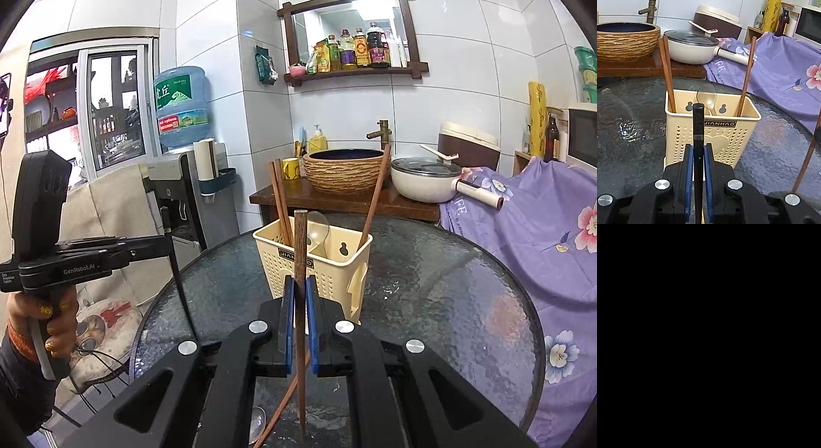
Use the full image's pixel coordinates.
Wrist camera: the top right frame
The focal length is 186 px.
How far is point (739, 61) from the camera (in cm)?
85.9
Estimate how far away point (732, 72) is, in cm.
89.6
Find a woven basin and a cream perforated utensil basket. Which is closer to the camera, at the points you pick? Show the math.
Woven basin: pixel (623, 41), depth ≈ 70.7 cm
Cream perforated utensil basket: pixel (713, 132), depth ≈ 27.2 cm
Comparison: 27.2 < 70.7
Closer to the camera: cream perforated utensil basket
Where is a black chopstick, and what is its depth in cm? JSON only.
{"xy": [698, 127], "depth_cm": 11.3}
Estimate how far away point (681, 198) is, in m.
0.074
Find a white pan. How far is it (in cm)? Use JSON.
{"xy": [692, 47], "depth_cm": 81.0}
